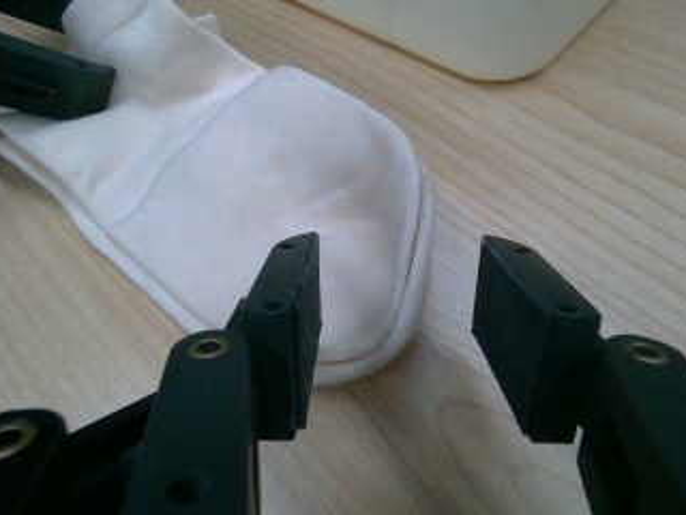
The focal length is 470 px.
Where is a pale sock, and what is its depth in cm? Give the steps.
Location: (262, 183)
Endpoints: (159, 302), (292, 70)
Size in the image = √((292 - 159)² + (302 - 70)²) = 267 px
Real size ≈ 8.0 cm
Depth = focal length · real size / size in the image = 470 · 8.0 / 267 = 14.1 cm
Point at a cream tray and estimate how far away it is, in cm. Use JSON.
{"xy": [464, 33], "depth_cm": 15.6}
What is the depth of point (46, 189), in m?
0.167
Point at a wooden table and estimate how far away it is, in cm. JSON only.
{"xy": [657, 183], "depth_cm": 14.2}
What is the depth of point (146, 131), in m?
0.166
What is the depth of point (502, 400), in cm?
11.4
